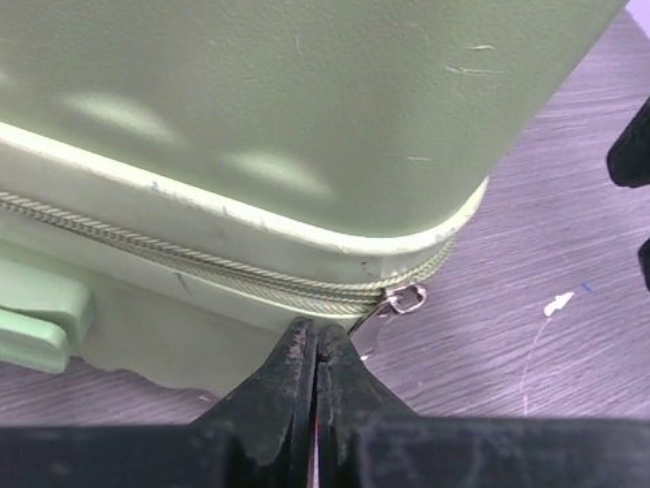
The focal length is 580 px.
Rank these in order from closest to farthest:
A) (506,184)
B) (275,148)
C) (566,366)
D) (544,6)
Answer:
(544,6), (275,148), (566,366), (506,184)

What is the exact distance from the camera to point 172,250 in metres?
0.132

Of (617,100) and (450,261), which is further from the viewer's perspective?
(617,100)

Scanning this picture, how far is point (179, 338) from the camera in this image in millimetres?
187

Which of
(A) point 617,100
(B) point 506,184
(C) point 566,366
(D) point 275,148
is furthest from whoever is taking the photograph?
(A) point 617,100

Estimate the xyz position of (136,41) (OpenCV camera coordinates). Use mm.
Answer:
(-31, -34, 98)

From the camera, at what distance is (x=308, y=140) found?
107 mm

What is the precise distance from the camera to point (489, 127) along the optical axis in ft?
0.348

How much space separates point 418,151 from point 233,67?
1.40 inches

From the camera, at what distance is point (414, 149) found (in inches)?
4.17

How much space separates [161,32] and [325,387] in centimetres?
6.5

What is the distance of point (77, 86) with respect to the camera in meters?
0.107

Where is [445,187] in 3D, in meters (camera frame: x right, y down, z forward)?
(0.024, -0.011, 0.116)

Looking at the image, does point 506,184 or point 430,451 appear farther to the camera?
point 506,184

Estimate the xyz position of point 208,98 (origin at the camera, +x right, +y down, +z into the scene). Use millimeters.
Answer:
(-21, -26, 104)

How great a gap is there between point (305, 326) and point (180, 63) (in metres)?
0.068

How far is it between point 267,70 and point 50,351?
10.5cm

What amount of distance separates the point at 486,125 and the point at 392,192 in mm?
21

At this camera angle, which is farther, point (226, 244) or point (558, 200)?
point (558, 200)

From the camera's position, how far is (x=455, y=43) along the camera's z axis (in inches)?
3.55

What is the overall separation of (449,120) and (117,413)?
0.623 feet

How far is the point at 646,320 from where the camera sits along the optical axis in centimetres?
35.6

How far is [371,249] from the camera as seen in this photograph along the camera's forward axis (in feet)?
0.406
